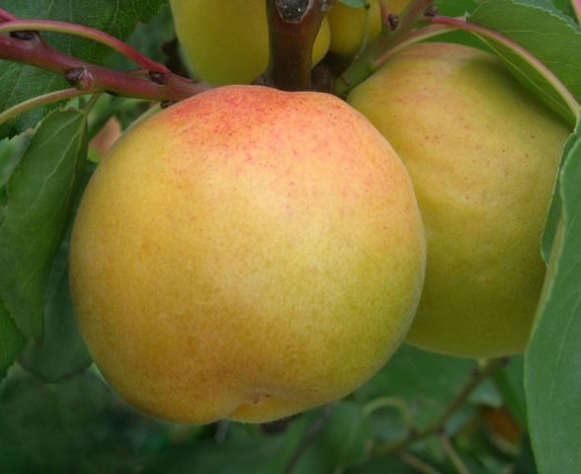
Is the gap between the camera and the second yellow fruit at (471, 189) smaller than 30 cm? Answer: Yes
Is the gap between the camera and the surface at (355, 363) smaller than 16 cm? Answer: No
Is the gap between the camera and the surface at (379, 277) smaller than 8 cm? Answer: No
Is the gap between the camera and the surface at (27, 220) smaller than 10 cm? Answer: No
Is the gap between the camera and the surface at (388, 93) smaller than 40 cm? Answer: Yes
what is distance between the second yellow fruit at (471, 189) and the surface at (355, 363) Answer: 3.4 cm
